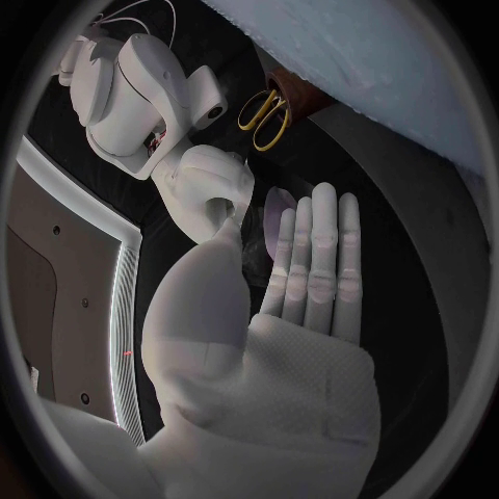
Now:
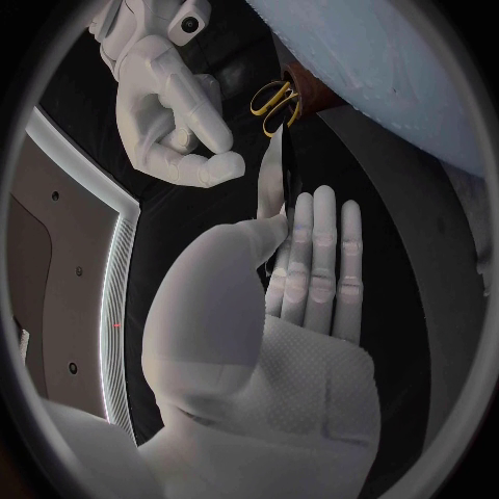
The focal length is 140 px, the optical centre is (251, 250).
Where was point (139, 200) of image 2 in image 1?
[140, 226]
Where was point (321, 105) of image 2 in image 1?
[311, 108]
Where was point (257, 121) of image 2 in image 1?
[246, 136]
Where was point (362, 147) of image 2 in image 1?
[358, 144]
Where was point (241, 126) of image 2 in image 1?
[234, 141]
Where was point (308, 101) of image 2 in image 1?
[297, 106]
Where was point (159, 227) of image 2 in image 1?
[161, 252]
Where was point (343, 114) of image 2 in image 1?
[335, 114]
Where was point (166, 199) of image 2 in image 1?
[167, 223]
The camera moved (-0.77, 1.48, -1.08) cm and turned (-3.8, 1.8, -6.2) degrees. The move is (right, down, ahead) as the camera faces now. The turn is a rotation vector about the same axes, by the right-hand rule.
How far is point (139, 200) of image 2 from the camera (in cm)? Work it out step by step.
Same point in image 1: (140, 226)
Lens distortion: too large to triangulate
Depth ~ 119.3 cm
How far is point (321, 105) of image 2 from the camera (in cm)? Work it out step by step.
Same point in image 1: (311, 108)
Lens distortion: too large to triangulate
Depth ~ 17.4 cm
